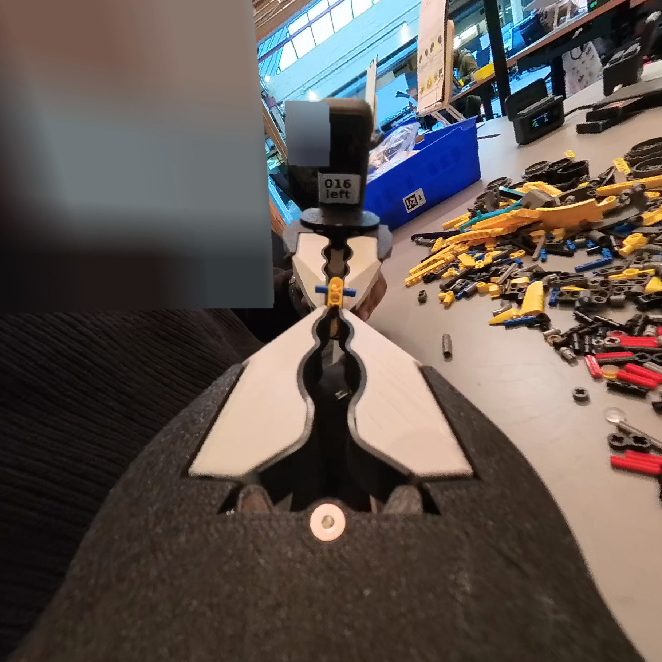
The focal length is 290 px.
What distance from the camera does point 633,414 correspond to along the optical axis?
0.146 metres

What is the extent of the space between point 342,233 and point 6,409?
9.31 inches

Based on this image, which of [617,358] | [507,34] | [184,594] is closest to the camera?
[184,594]

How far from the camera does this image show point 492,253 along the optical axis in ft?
1.053

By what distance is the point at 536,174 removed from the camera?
0.405 metres

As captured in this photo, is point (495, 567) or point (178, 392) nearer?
point (495, 567)

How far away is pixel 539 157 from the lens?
0.507 metres

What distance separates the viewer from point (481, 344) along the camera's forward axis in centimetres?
23.6

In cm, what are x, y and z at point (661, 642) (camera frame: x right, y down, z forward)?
(11.0, 10.3, 9.2)

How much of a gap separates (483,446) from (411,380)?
0.026 m

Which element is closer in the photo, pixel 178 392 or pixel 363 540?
pixel 363 540

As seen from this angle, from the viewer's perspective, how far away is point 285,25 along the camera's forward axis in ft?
16.264

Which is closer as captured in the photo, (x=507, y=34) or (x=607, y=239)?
(x=607, y=239)

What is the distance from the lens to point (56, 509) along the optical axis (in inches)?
5.56

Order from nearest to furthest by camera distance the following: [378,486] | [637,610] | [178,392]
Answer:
1. [378,486]
2. [637,610]
3. [178,392]

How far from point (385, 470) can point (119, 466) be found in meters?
0.173

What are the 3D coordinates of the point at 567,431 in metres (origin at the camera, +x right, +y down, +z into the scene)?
(0.129, 0.055, 0.155)

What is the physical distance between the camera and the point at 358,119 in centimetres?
22.4

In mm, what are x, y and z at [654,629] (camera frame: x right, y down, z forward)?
(110, 102, 95)

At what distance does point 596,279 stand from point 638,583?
19.5 centimetres

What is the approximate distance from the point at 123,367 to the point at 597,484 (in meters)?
0.278

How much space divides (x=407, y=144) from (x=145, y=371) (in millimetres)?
534

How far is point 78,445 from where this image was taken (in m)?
0.161
